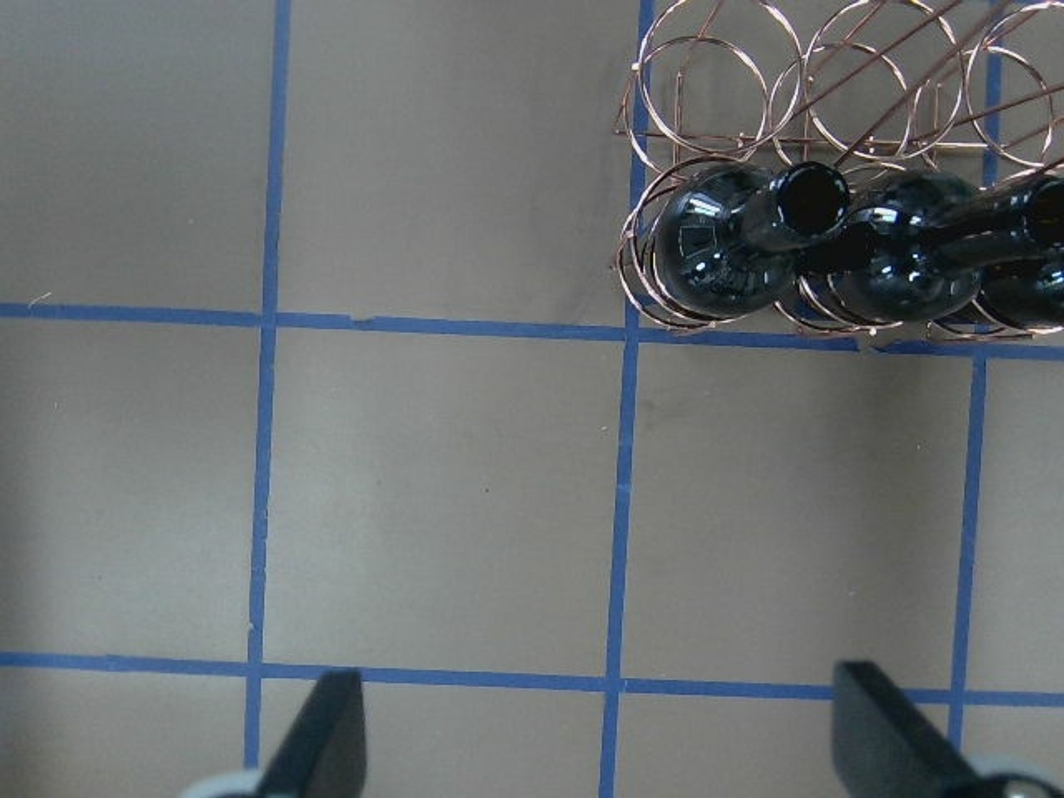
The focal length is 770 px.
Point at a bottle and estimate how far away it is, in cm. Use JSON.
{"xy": [733, 228], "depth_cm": 31.7}
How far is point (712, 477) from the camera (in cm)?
52.4
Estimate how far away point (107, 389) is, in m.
0.519
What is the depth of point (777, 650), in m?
0.528
